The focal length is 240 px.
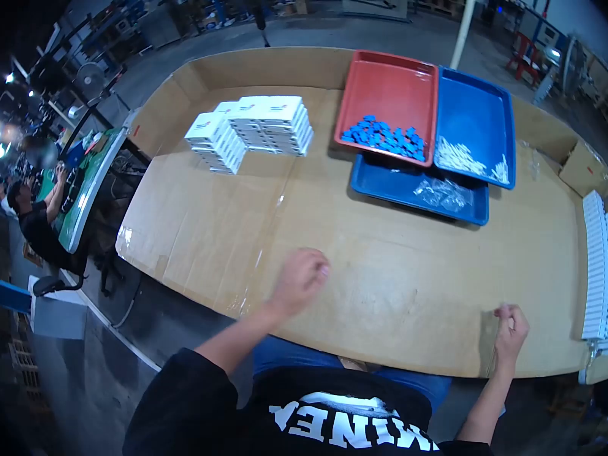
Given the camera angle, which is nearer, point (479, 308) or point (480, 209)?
point (479, 308)

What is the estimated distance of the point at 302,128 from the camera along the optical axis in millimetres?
556

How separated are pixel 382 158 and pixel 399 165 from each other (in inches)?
1.87

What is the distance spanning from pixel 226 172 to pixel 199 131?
16.2 cm

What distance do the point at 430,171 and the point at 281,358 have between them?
1.954 feet

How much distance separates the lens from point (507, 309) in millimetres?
307

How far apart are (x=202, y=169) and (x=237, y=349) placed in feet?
1.758

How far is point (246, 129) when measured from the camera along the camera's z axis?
561 millimetres

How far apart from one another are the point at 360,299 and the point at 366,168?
0.315 m

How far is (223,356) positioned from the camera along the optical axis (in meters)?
0.357

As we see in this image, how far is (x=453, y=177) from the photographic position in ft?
1.682

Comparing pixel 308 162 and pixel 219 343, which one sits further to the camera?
pixel 308 162

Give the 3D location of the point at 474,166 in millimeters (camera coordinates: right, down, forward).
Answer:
(424, -158, 456)

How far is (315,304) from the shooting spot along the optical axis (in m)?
0.481

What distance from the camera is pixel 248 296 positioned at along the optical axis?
51.6 cm

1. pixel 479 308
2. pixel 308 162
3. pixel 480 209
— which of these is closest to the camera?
pixel 479 308

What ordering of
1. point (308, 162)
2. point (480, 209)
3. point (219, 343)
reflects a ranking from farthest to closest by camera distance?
point (308, 162) → point (480, 209) → point (219, 343)

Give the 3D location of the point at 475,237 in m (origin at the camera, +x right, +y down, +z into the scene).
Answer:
(0.421, 0.020, 0.465)

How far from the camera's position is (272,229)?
568mm

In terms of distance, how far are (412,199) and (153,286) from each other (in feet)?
5.483

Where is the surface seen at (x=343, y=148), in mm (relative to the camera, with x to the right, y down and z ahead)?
(107, -221, 615)

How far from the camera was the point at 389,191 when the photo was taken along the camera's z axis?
524mm

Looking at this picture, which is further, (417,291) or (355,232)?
(355,232)
